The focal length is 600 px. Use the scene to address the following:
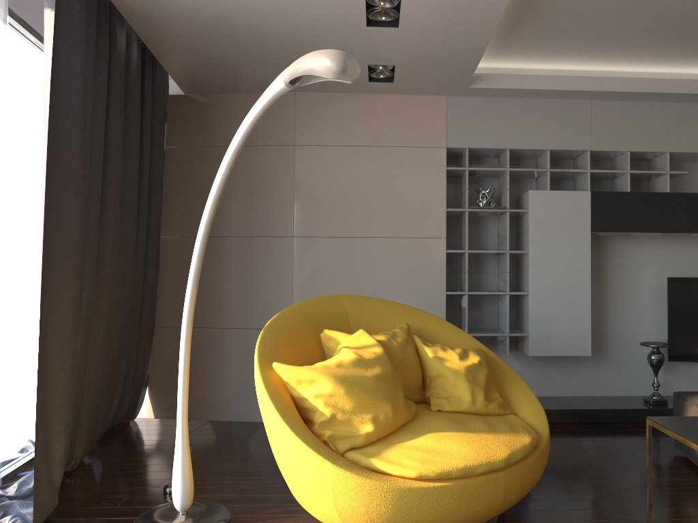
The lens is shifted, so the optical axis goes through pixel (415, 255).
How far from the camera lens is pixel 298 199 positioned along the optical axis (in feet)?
14.9

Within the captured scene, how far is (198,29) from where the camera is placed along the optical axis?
3410 millimetres

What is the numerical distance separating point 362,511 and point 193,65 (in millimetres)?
3136

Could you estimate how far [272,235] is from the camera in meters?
4.53

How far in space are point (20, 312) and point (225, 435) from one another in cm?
150

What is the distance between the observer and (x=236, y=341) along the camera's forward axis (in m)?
4.54

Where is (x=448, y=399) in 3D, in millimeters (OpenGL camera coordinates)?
(163, -695, -2892)

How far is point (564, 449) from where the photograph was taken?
3851 mm

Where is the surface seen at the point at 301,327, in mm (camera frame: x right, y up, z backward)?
(-551, -349, -2914)

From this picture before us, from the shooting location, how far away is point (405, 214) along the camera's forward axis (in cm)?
458

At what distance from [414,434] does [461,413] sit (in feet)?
1.33

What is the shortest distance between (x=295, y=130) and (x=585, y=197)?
229 cm

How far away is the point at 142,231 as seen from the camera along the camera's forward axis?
13.4ft

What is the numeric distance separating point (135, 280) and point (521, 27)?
10.0ft

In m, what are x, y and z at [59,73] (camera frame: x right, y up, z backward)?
(-1.70, 0.87, -2.87)

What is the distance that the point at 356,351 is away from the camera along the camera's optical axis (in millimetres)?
2744

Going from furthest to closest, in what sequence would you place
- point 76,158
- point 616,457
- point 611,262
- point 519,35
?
point 611,262 → point 519,35 → point 616,457 → point 76,158

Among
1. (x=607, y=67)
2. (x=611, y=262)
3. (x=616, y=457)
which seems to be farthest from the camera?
(x=611, y=262)

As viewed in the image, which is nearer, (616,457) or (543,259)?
(616,457)

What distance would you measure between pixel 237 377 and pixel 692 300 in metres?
3.70

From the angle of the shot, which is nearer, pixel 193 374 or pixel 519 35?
pixel 519 35

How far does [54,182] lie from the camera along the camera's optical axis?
283cm

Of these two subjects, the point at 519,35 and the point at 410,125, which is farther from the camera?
the point at 410,125
